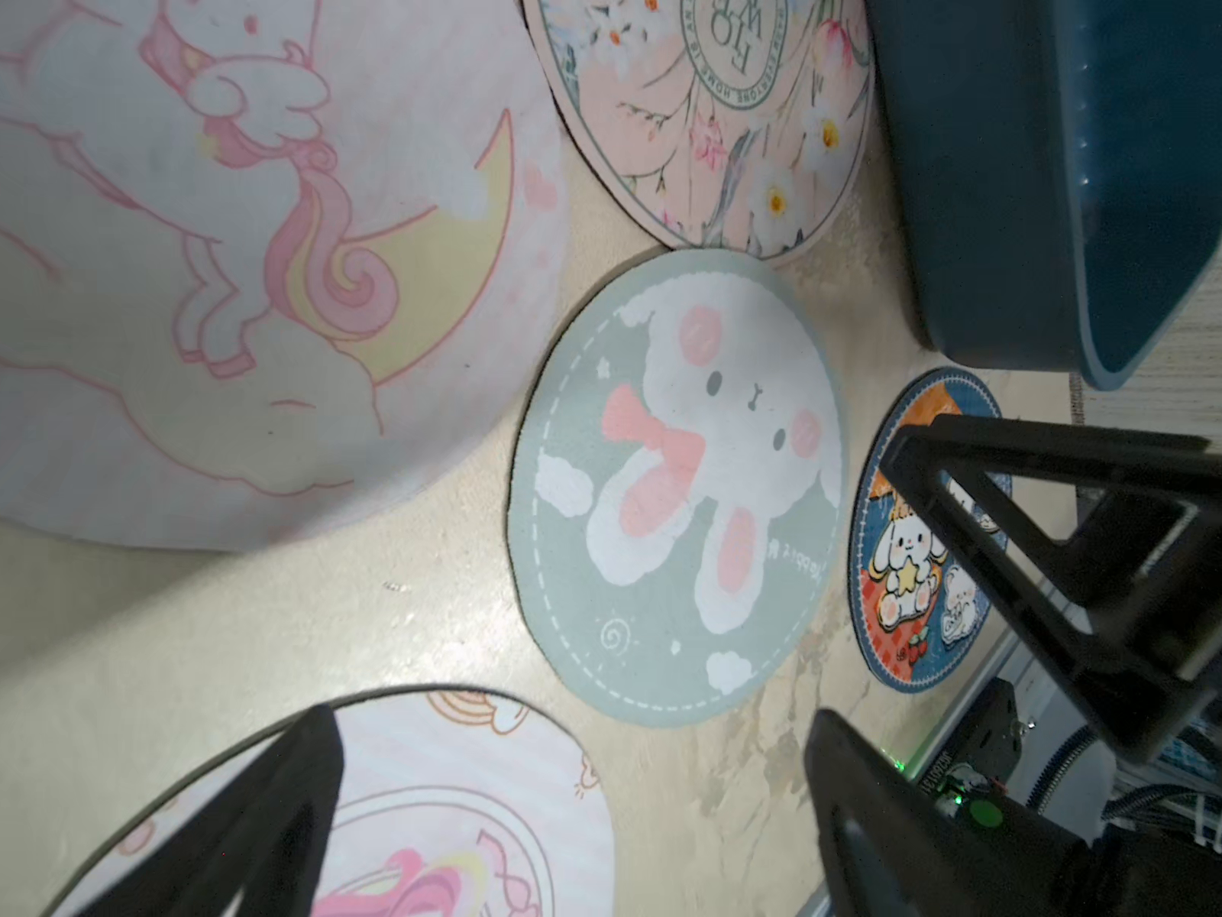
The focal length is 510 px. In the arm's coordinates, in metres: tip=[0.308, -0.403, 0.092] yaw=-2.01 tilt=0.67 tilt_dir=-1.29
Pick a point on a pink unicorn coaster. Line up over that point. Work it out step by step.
Pink unicorn coaster: at (190, 351)
Spot straight below the gripper: (465, 609)
Offset right in the picture ≈ -0.066 m
Offset up in the picture ≈ 0.070 m
Picture right, in the arm's axes = (cos(yaw), sin(yaw)) = (cos(-2.01), sin(-2.01)) = (-0.425, -0.905)
Picture up, in the arm's axes = (-sin(yaw), cos(yaw)) = (0.905, -0.425)
Move = offset right · picture right + offset up · picture up = -0.066 · (-0.425, -0.905) + 0.070 · (0.905, -0.425) = (0.091, 0.030) m
Goal = tip + move = (0.308, -0.403) + (0.091, 0.030) = (0.399, -0.373) m
Length of the move = √(0.091² + 0.030²) = 0.096 m
Lined up before moving (within 0.02 m)? 0.096 ≥ 0.02, so no
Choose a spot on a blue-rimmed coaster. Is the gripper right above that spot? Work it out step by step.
Blue-rimmed coaster: at (918, 603)
Spot straight below the gripper: (465, 609)
Offset right in the picture ≈ 0.264 m
Offset up in the picture ≈ -0.044 m
Picture right, in the arm's axes = (cos(yaw), sin(yaw)) = (cos(-2.01), sin(-2.01)) = (-0.425, -0.905)
Picture up, in the arm's axes = (-sin(yaw), cos(yaw)) = (0.905, -0.425)
Move = offset right · picture right + offset up · picture up = 0.264 · (-0.425, -0.905) + (-0.044) · (0.905, -0.425) = (-0.152, -0.220) m
Goal = tip + move = (0.308, -0.403) + (-0.152, -0.220) = (0.156, -0.623) m
Length of the move = √((-0.152)² + (-0.220)²) = 0.267 m
Lined up (within 0.02 m)? 0.267 ≥ 0.02, so no
